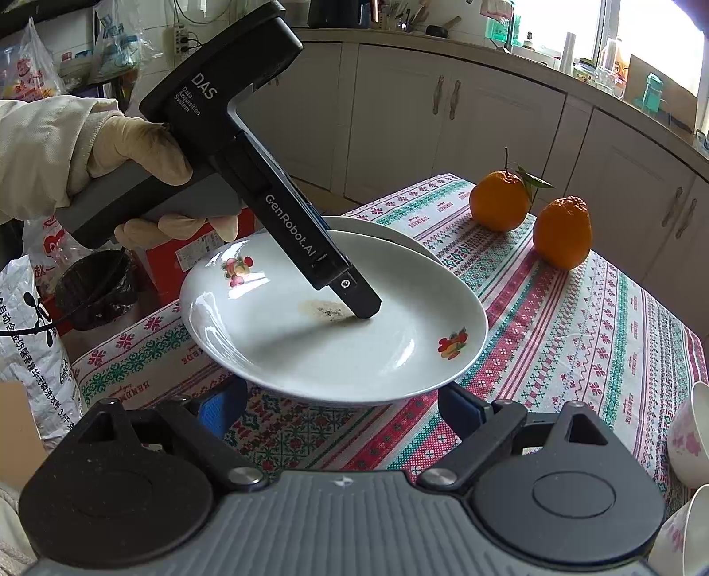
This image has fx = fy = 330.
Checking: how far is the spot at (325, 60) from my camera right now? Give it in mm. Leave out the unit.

1061

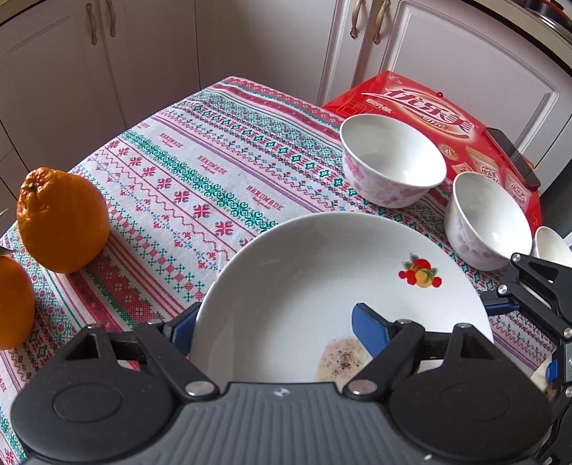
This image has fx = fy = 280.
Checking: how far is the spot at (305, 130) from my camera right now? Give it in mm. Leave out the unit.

322

